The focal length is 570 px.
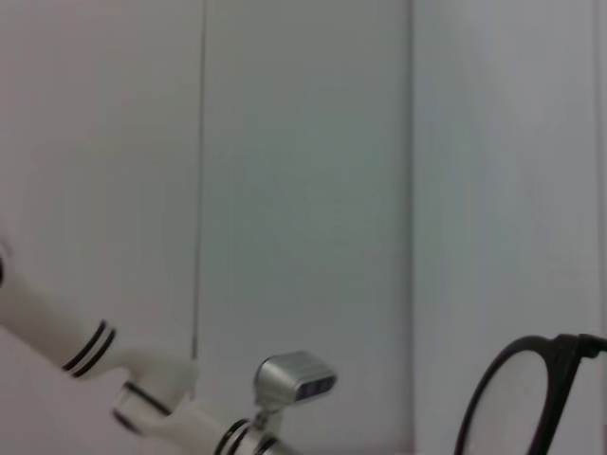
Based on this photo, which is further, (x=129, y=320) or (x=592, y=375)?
(x=129, y=320)

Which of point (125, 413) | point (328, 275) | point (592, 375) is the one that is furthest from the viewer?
point (328, 275)

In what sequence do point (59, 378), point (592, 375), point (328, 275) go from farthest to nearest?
point (328, 275)
point (59, 378)
point (592, 375)

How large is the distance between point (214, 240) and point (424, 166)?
1.187ft

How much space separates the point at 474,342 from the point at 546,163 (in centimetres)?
27.2

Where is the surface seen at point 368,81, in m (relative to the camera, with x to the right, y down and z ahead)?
(0.099, -0.249, 0.971)

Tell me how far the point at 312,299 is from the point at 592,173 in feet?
1.500

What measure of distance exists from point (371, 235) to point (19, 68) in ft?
1.885

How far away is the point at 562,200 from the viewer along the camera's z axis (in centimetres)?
67.3

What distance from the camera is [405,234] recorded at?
98.3 centimetres

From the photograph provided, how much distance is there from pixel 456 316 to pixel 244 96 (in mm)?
468

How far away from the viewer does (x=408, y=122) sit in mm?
987

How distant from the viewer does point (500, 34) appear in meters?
0.782

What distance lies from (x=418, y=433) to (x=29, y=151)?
722mm

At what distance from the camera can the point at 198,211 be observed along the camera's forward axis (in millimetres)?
863

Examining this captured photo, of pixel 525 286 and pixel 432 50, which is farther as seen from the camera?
pixel 432 50

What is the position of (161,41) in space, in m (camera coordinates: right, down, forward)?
(-0.219, -0.279, 0.856)

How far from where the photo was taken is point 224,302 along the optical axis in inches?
34.48

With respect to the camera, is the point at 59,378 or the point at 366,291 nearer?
the point at 59,378

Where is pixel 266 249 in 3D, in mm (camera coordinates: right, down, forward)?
(-68, 32, 903)

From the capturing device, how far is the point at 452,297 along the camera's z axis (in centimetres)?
86.4

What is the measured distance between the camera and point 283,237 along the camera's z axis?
914 mm

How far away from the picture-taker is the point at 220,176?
34.67 inches
